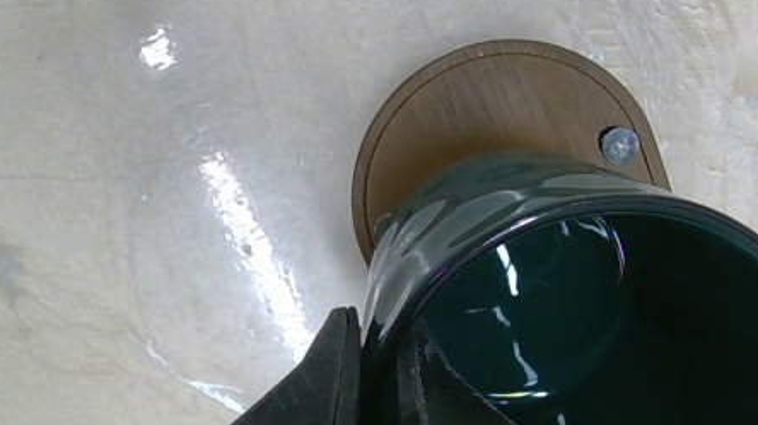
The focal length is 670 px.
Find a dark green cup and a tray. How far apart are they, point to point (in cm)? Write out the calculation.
Dark green cup: pixel (596, 304), depth ≈ 20.4 cm
Tray: pixel (494, 106), depth ≈ 21.0 cm
Offset across the image ≈ 6.9 cm
Depth offset = 21.0 - 20.4 = 0.6 cm
Distance = √(offset across the image² + depth offset²) = √(6.9² + 0.6²) = 6.9 cm
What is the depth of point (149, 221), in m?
0.24
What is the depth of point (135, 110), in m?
0.23
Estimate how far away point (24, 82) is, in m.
0.23
